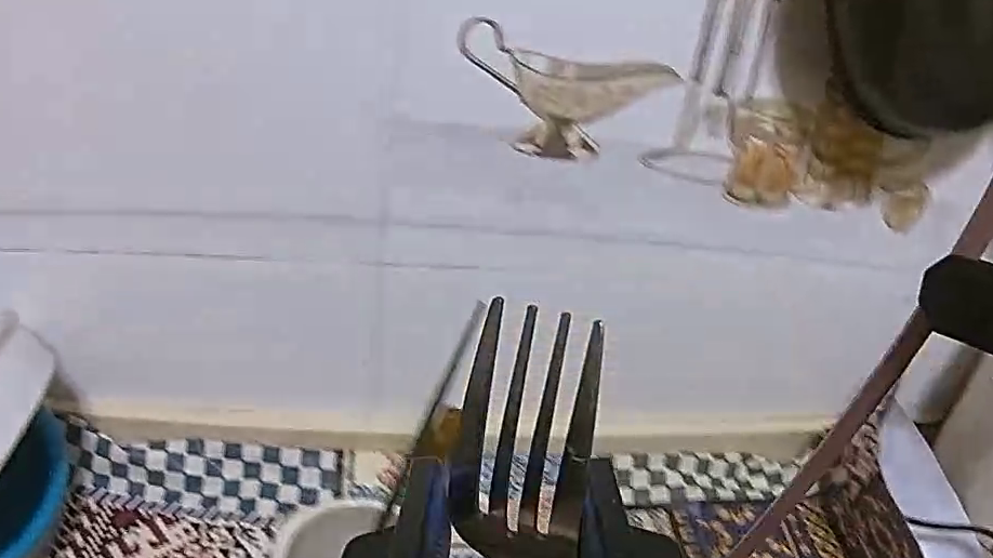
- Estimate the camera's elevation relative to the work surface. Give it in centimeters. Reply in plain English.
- It's 38 cm up.
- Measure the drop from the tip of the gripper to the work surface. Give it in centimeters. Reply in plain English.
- The tips are 28 cm up.
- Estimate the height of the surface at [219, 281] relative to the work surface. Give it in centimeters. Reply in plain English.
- Its height is 15 cm.
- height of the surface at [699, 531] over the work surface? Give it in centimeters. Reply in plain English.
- It's 0 cm up.
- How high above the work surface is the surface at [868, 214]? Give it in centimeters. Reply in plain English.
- It's 24 cm up.
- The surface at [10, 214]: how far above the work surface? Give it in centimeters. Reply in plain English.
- Its height is 20 cm.
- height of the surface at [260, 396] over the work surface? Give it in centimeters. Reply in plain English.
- It's 5 cm up.
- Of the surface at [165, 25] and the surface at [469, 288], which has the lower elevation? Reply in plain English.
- The surface at [469, 288] is lower.
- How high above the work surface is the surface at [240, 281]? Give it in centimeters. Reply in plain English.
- It's 15 cm up.
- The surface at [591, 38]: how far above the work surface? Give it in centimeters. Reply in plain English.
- Its height is 32 cm.
